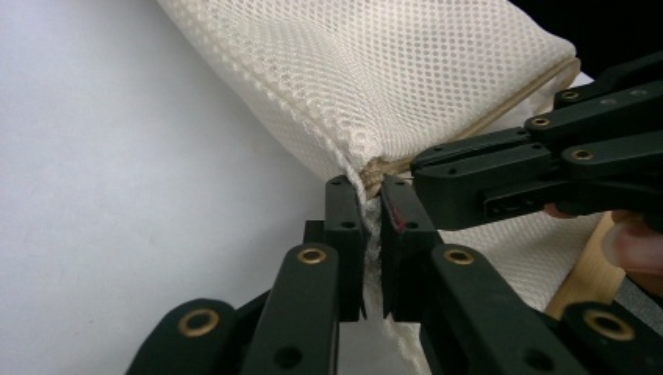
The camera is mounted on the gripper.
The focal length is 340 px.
[request] how far the point at (318, 289) from the point at (371, 317)
In millimetres, please. Tell me briefly.
[reply] Best guess: 61 millimeters.
[request] how far the point at (574, 280) from the point at (269, 242)
In millimetres, please. Tell me briefly.
[reply] Best guess: 127 millimeters.
[request] how far the point at (426, 138) from the point at (110, 89)
In millimetres, please. Tell me briefly.
[reply] Best guess: 141 millimeters.
[request] Depth estimate for the point at (426, 138), please. In millimetres, please. Tell me briefly.
[reply] The point at (426, 138) sits about 135 millimeters away.
[request] Can you see whether the point at (574, 280) or the point at (371, 317) is farther from the camera? Tell me briefly.
[reply] The point at (574, 280) is the more distant one.
[request] Depth of the point at (318, 289) from the viewer? In millimetres, please. Tell me briefly.
[reply] The depth is 61 millimeters.
[request] Check whether the point at (110, 89) lies at a greater depth than the point at (269, 242). Return a boolean.
[reply] True
[request] does the point at (227, 163) exceed 300 millimeters in distance from the camera
Return a boolean.
[reply] False
